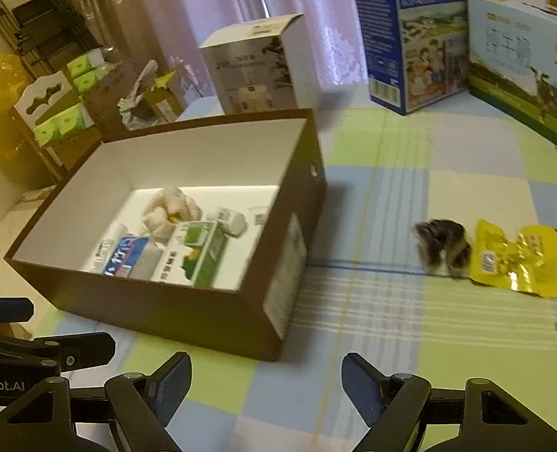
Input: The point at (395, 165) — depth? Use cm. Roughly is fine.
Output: ~46 centimeters
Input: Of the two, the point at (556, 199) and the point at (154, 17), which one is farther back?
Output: the point at (154, 17)
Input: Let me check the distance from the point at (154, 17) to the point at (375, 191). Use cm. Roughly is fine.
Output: ~161 centimeters
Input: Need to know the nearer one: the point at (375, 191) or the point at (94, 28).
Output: the point at (375, 191)
